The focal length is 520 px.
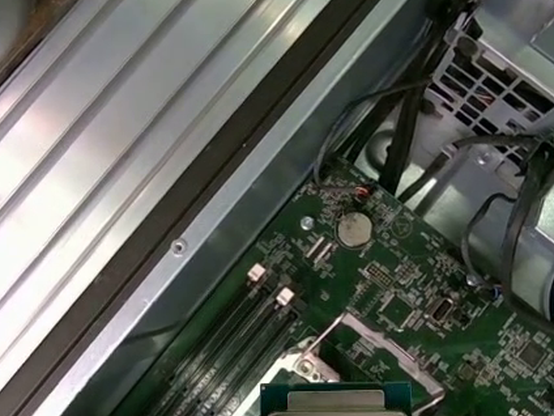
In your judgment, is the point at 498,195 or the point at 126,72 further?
the point at 126,72

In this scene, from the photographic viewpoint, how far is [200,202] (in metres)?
0.16

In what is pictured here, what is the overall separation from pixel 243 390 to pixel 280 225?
0.10 metres

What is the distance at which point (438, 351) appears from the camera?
0.29 meters

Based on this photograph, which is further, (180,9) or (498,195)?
(180,9)

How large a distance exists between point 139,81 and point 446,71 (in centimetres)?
19.9

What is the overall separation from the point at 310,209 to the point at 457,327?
10.9 centimetres

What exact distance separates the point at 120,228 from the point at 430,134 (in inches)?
8.20

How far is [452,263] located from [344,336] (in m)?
0.08

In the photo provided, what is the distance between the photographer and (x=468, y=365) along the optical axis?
0.935ft

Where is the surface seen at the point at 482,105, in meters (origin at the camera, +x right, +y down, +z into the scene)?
(0.111, -0.055, 0.275)

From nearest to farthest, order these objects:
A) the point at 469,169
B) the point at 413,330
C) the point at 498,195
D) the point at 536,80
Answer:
the point at 536,80
the point at 498,195
the point at 413,330
the point at 469,169

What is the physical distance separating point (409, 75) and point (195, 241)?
0.20 meters

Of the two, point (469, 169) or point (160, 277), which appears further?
point (469, 169)

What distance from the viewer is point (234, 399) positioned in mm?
292

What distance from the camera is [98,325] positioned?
0.15 m

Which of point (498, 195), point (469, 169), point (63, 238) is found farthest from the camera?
point (63, 238)

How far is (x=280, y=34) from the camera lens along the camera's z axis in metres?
0.35

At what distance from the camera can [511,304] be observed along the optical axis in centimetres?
27.3

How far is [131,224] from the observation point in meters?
0.34

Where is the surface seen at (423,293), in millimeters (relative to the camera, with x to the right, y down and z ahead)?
(85, 49, 293)

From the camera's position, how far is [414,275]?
29.5 cm

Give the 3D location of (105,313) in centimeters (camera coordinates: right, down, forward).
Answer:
(-5.1, 3.1, 15.5)
